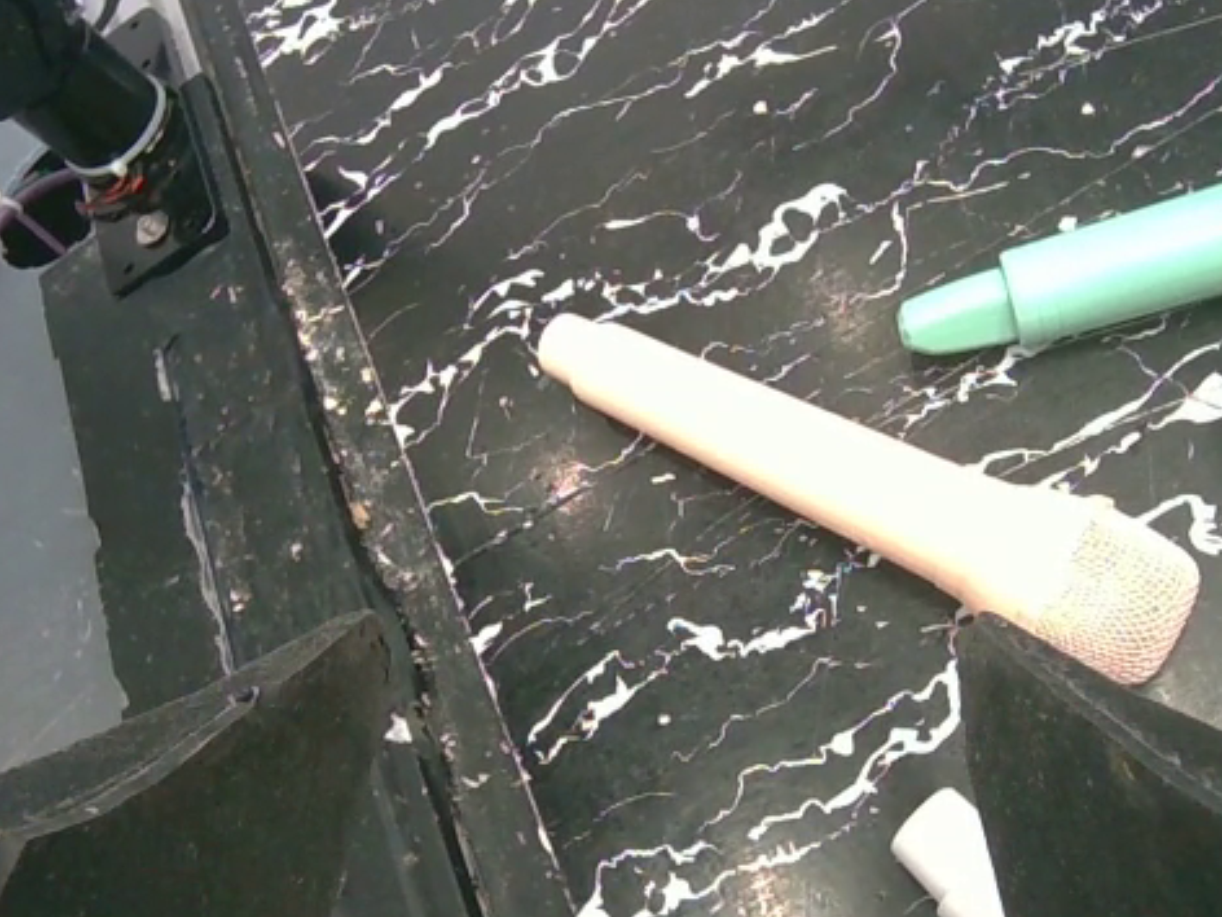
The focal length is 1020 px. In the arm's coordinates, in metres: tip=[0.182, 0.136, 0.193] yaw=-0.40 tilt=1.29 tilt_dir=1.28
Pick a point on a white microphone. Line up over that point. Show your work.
White microphone: at (1052, 560)
Going straight down, the gripper lands at: (867, 797)
Gap right in the image ≈ 0.059 m
Gap up in the image ≈ 0.052 m
Image right, in the arm's axes = (cos(yaw), sin(yaw)) = (cos(-0.40), sin(-0.40)) = (0.921, -0.389)
Image up, in the arm's axes = (-sin(yaw), cos(yaw)) = (0.389, 0.921)
Move = gap right × image right + gap up × image up = 0.059 × (0.921, -0.389) + 0.052 × (0.389, 0.921) = (0.075, 0.025) m
New position = tip + move = (0.182, 0.136) + (0.075, 0.025) = (0.257, 0.161) m
Distance to move = √(0.075² + 0.025²) = 0.079 m
Lined up before moving (within 0.02 m)? 0.079 ≥ 0.02, so no
